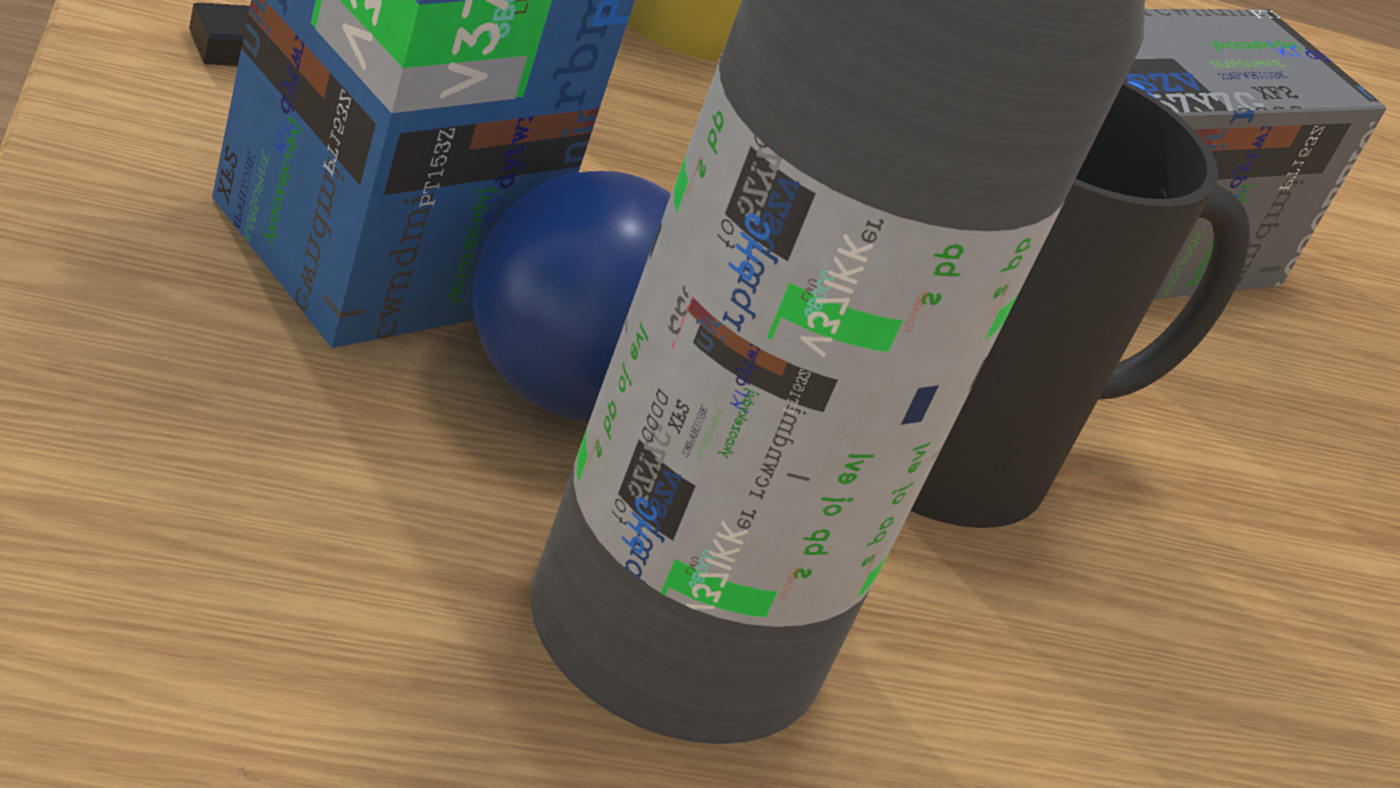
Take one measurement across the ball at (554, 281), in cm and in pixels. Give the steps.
Real size ≈ 6.0 cm
Opposite edges: (515, 390), (594, 171)
Size in the image = √((594 − 515)² + (390 − 171)²) = 233 px
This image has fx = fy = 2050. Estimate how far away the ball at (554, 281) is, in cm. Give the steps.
Distance from the camera = focal length × real size ÷ size in the image = 2050 × 6.0 ÷ 233 = 52.8 cm
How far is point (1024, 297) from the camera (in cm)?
52.7
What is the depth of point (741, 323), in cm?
41.3
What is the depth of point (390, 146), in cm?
51.1
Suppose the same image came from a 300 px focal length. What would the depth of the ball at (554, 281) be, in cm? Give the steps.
Distance from the camera = focal length × real size ÷ size in the image = 300 × 6.0 ÷ 233 = 7.7 cm
